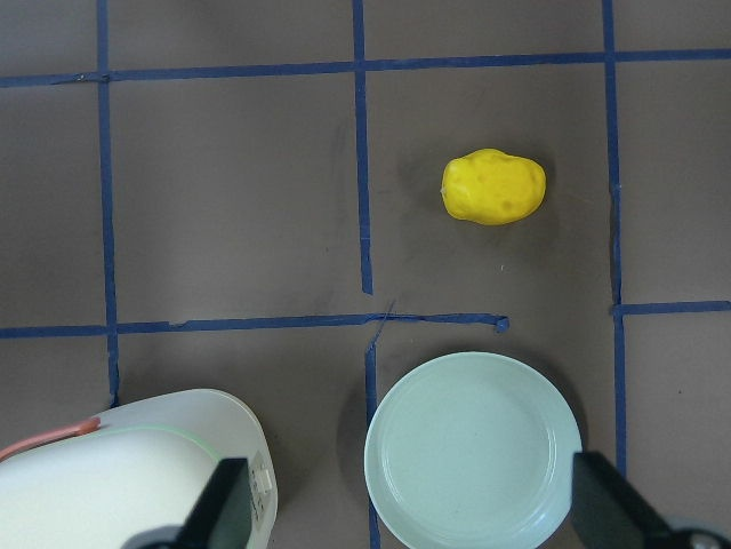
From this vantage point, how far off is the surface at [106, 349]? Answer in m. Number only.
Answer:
0.50
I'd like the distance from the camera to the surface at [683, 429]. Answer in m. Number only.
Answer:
0.50
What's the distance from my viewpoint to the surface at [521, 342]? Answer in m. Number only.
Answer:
0.50
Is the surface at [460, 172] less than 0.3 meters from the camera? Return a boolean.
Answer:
False
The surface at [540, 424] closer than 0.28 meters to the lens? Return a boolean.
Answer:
False
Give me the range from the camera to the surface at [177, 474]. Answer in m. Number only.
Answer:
0.33
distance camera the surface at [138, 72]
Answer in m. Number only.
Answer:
0.49
